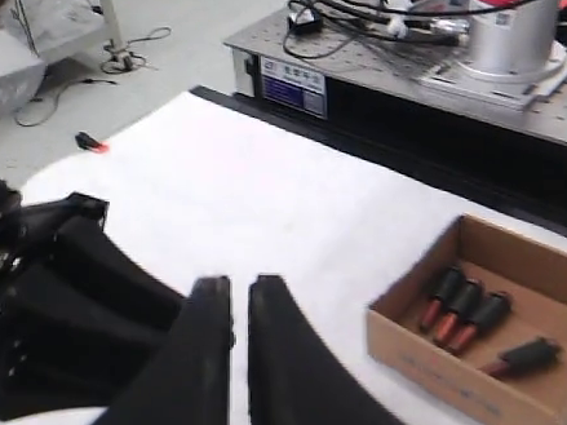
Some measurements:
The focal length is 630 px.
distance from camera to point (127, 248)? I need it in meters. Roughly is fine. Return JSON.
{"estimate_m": 0.72}

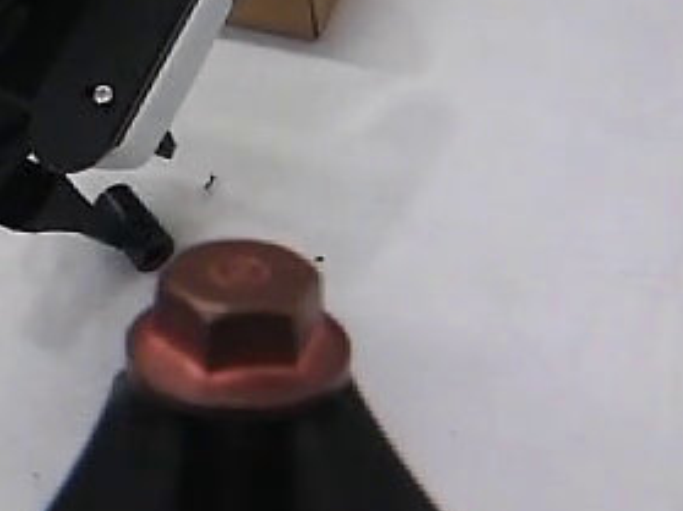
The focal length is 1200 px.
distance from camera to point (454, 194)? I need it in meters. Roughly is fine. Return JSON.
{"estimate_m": 0.47}

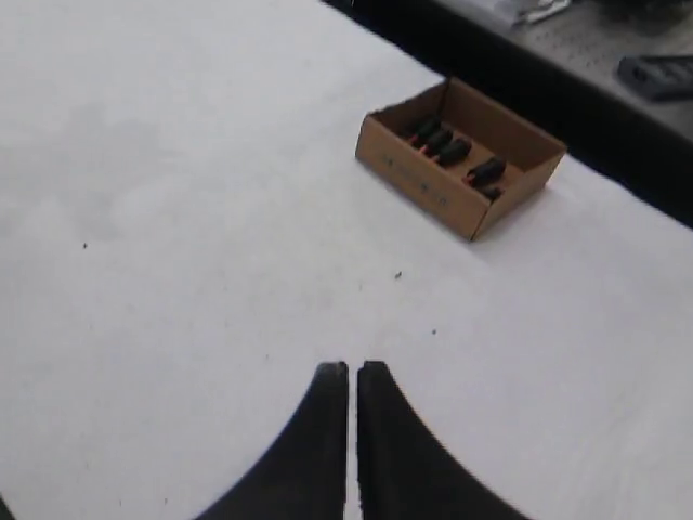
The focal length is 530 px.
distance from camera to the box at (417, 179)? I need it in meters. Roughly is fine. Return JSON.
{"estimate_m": 0.48}

